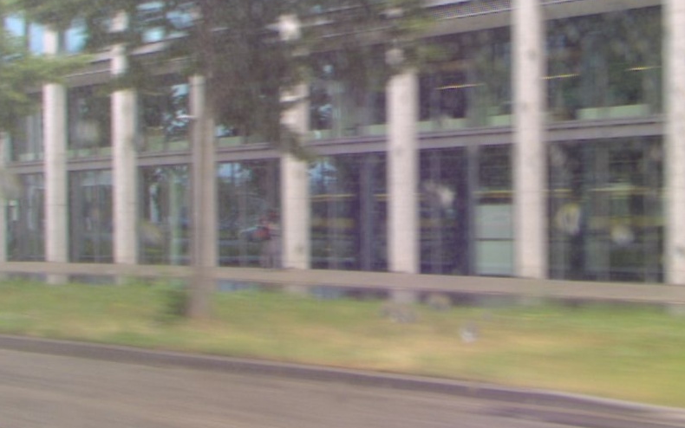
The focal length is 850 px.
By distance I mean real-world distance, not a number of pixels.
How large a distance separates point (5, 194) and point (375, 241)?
15439 millimetres

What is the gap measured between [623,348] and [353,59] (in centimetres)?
553

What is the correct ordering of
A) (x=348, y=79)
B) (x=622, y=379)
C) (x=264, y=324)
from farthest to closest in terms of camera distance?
(x=348, y=79)
(x=264, y=324)
(x=622, y=379)

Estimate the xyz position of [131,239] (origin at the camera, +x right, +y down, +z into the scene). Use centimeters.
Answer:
(-715, 85, 2972)

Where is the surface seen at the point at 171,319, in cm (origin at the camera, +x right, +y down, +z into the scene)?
(-245, 147, 1247)

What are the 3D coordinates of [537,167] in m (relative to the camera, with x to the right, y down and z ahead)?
(4.82, -1.11, 20.73)

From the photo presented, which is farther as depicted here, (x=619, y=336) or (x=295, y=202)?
(x=295, y=202)

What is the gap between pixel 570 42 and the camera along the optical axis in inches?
938

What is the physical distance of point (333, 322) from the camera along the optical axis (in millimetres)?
12978

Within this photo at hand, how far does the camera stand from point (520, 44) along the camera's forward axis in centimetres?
2092

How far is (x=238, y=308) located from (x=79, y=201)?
21445 millimetres

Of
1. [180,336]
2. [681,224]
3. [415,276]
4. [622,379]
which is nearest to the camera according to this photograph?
[622,379]

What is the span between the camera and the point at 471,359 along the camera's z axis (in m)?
8.69

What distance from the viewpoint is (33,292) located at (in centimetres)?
1843

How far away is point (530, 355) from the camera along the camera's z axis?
29.9 ft

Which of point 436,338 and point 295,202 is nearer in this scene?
point 436,338

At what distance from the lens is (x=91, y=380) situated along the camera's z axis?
8.57 metres

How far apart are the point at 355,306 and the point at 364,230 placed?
41.2 feet

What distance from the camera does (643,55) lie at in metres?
33.4

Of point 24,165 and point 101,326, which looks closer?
point 101,326

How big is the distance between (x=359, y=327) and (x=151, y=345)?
3173mm

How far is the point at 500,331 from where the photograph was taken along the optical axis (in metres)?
11.3

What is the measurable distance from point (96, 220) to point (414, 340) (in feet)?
82.8
